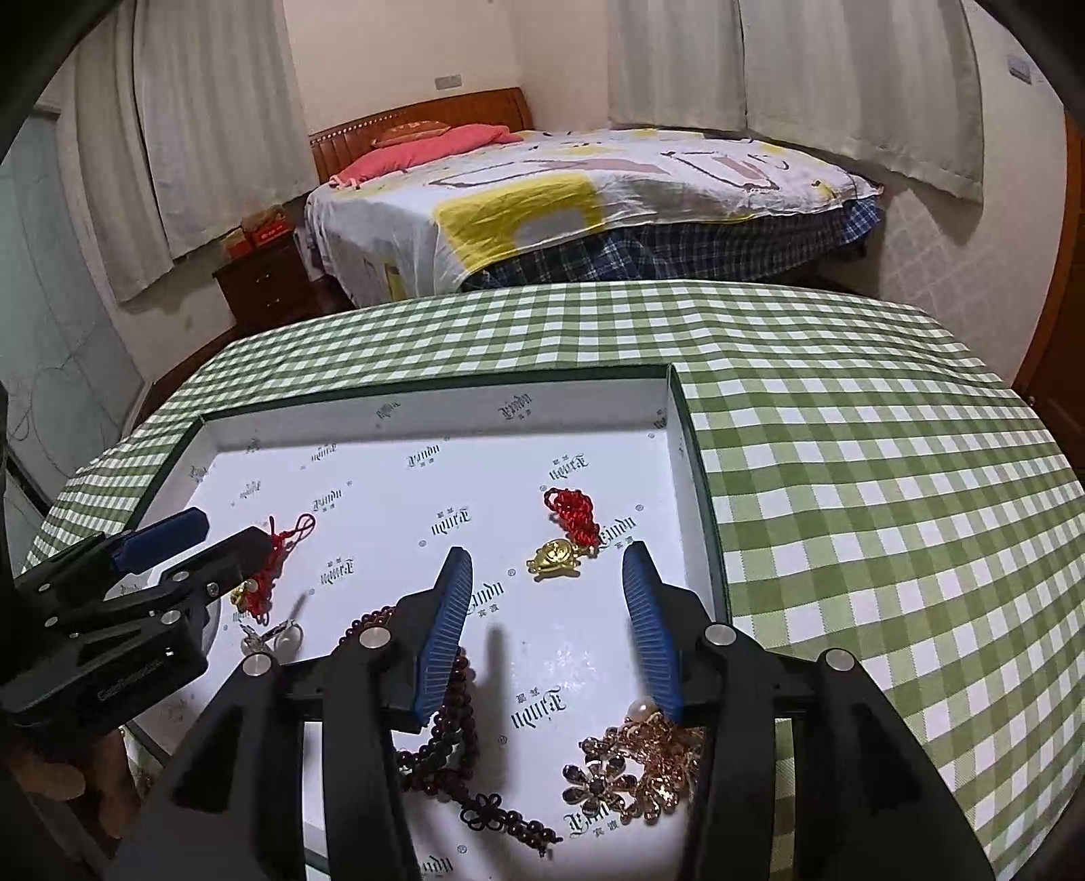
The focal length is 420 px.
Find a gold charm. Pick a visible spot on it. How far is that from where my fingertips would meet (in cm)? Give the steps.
Where the fingertips would meet: pixel (552, 567), depth ≈ 12.9 cm
Gold charm: pixel (555, 558), depth ≈ 15.8 cm
Forward = object depth − fingertip depth = 15.8 − 12.9 = 2.9 cm
Right of the fingertips ≈ 0.2 cm
Down from the fingertips ≈ 0.4 cm
Straight-line distance = √(forward² + right² + down²) = √(2.9² + 0.2² + 0.4²) = 2.9 cm
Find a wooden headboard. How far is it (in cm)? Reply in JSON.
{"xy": [337, 145], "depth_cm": 159.4}
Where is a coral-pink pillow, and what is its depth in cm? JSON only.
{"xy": [465, 139], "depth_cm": 158.8}
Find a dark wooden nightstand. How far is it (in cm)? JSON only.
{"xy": [269, 292], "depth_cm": 162.1}
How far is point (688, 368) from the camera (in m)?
0.251
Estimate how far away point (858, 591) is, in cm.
12.6
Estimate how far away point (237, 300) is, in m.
1.530
